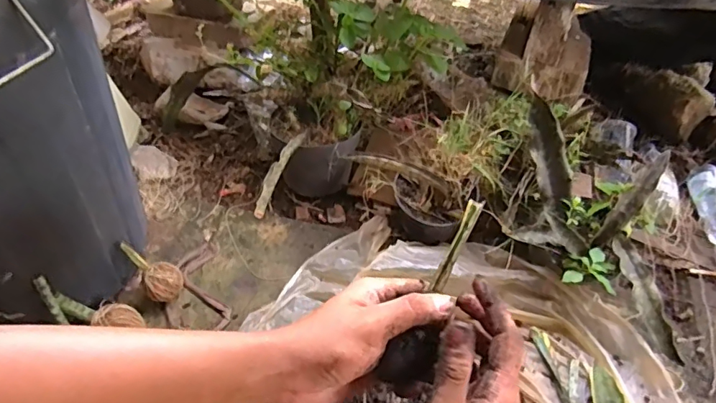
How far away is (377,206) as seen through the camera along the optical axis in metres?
1.011

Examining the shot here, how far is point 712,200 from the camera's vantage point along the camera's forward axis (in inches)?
38.85

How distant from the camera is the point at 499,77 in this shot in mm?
1176

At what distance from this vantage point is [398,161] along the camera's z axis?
826 millimetres

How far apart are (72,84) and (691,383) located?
97.0 cm

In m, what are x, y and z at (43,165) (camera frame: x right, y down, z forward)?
(-0.379, -0.044, 0.598)

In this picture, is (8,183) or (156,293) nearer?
(8,183)

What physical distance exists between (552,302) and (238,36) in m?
1.064

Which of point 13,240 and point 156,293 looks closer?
point 13,240

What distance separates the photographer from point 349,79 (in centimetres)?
96.7

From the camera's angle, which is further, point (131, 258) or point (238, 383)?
point (131, 258)

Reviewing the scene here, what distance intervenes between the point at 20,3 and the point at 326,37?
659 mm

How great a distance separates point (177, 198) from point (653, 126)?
1123mm

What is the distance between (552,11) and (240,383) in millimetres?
1100

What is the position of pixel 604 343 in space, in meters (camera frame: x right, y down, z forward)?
(0.398, 0.229, 0.803)

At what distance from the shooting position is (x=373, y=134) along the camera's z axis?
3.759 feet

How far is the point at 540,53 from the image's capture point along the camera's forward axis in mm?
1143

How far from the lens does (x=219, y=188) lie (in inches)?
41.48

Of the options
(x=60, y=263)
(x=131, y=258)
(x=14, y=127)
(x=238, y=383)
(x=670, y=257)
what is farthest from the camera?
(x=670, y=257)

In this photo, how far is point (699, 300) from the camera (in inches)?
34.11

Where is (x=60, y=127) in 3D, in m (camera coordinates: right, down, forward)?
(-0.359, -0.090, 0.599)

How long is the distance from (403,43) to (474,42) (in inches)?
27.21

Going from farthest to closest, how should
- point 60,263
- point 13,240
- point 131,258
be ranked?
1. point 131,258
2. point 60,263
3. point 13,240
